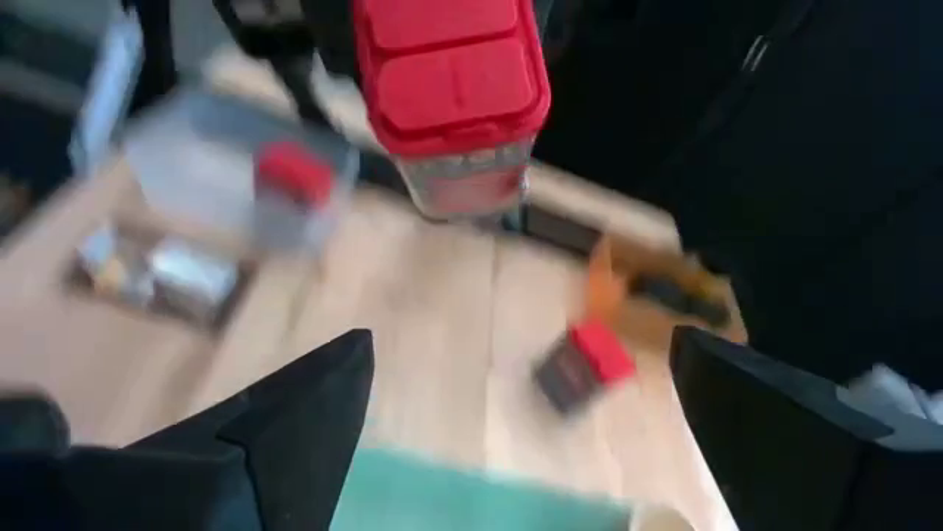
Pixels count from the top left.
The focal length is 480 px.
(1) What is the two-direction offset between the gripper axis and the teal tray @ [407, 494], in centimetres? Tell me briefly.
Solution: You'd move 6.0 cm left and 21.9 cm down.
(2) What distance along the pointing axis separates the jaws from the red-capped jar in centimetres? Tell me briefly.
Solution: Roughly 2.8 cm ahead of the tips.
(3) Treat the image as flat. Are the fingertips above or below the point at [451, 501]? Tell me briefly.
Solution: The fingertips appear above the point at [451, 501] in the image.
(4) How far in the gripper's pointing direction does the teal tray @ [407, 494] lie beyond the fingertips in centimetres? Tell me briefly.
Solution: The teal tray: 16.9 cm.
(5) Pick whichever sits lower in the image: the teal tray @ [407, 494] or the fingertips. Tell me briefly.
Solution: The teal tray @ [407, 494] is lower in the image.
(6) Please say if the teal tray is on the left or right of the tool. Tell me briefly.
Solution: Left.
